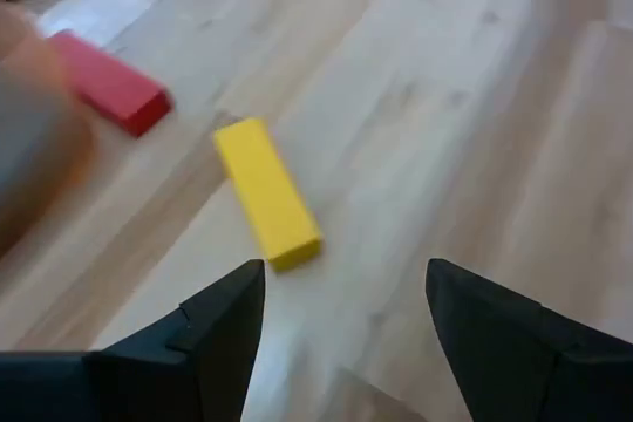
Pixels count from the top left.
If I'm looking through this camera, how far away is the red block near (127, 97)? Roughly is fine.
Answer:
Approximately 20 centimetres.
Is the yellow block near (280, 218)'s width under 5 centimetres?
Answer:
Yep.
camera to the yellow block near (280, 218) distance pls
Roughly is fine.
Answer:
Approximately 16 centimetres.
